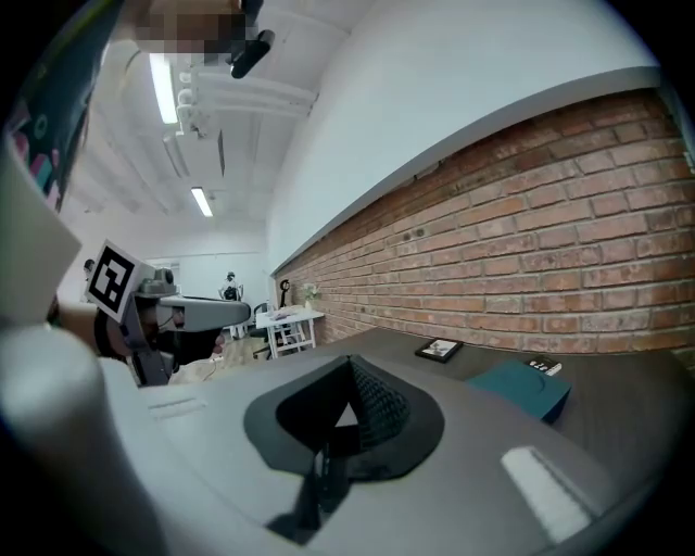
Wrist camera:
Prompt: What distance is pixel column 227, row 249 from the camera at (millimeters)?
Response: Roughly 3502 mm from the viewpoint.

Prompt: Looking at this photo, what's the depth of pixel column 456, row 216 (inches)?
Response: That's 19.3 in.

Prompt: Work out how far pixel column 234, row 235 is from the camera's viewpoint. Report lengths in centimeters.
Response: Pixel column 234, row 235 sits about 361.3 cm away.

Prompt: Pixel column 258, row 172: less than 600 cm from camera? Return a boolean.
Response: True

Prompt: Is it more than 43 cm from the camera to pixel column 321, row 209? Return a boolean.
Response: True

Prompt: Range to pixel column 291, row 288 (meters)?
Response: About 2.517 m from the camera.

